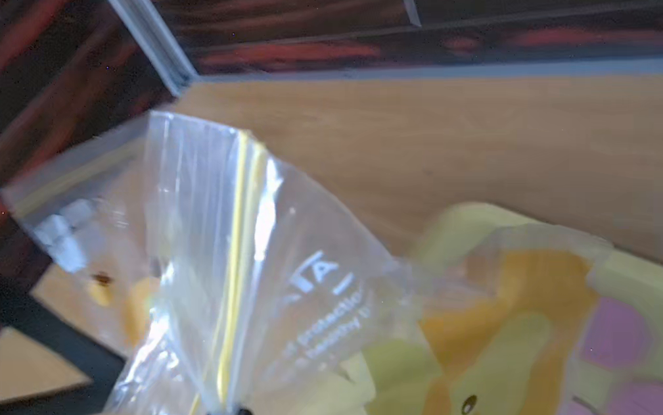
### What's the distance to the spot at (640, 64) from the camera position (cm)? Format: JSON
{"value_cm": 44.8}

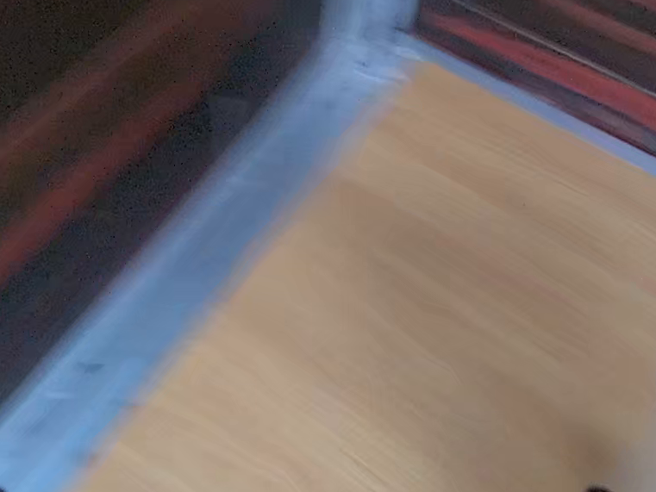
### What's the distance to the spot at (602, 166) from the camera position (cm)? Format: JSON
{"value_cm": 48.7}

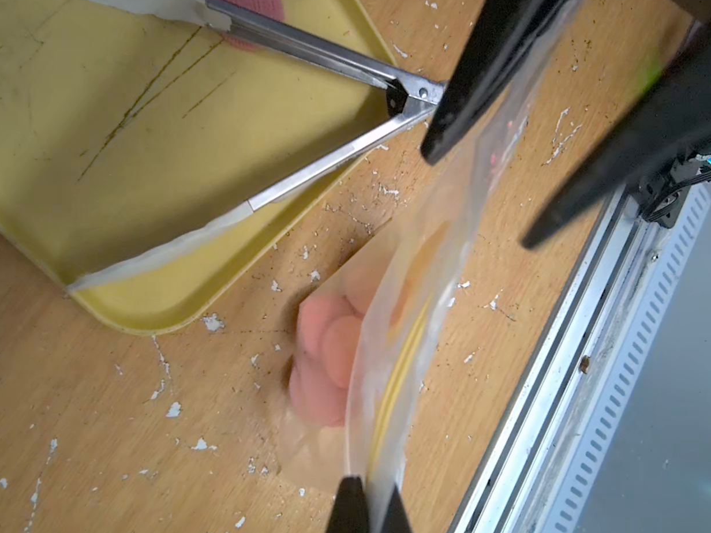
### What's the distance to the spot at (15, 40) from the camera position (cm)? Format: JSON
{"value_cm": 18.5}

